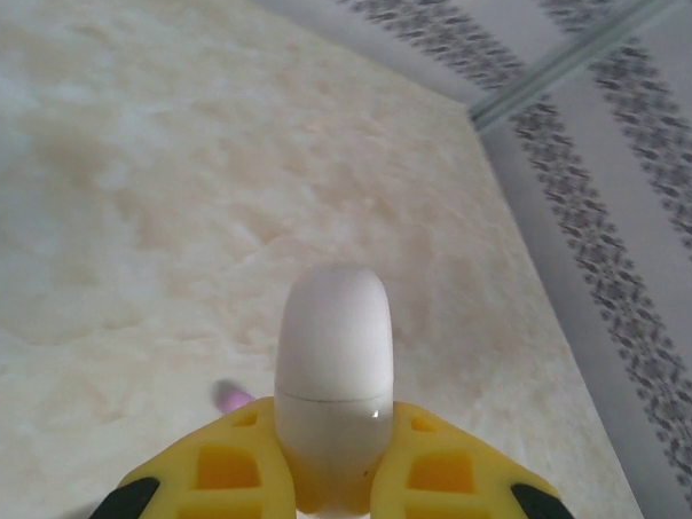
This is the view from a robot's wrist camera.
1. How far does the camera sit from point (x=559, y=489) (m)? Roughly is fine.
about 0.47 m
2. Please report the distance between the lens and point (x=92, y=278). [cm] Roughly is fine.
about 23 cm
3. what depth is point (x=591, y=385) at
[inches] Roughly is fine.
about 27 in
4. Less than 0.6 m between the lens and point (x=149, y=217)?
yes
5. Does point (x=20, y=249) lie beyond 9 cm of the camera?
yes
